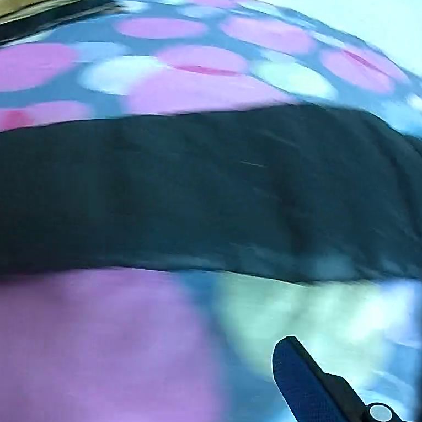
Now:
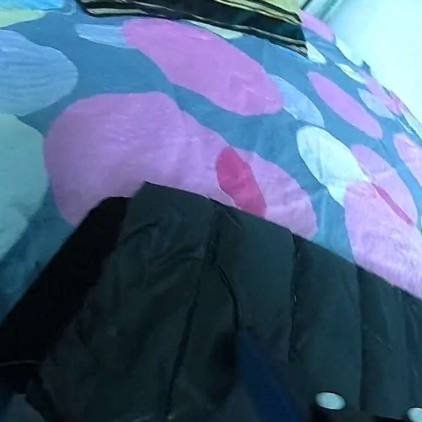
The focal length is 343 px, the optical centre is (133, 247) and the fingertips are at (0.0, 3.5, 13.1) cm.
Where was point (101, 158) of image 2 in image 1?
out of view
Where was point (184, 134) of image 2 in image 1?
out of view
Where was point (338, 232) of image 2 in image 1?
[106, 110]
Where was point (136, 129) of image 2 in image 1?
out of view
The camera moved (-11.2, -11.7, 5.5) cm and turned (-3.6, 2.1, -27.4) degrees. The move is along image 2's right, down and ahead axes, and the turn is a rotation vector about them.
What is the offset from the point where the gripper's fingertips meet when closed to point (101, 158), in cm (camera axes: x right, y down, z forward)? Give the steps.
Same point in image 1: out of view, so can't triangulate
Depth by eye: about 16.9 cm
Right of the camera = (x - centre x) * depth / focal length = (101 - 133) * 16.9 / 343 = -1.6 cm
Down from the camera = (y - centre y) * depth / focal length = (158 - 247) * 16.9 / 343 = -4.4 cm
Offset = (right, down, depth) - fingertips = (-1.6, -4.4, 16.9) - (0.0, 3.5, 13.1) = (-1.6, -7.9, 3.8) cm
Between the fingers? no
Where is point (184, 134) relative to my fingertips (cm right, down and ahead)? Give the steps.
Same point in image 1: out of view, so can't triangulate
Depth by eye: about 20.4 cm
Right of the camera: about 3.2 cm
Down from the camera: about -7.0 cm
Offset = (right, down, depth) - fingertips = (3.2, -7.0, 20.4) - (0.0, 3.5, 13.1) = (3.2, -10.5, 7.3) cm
Between the fingers? no
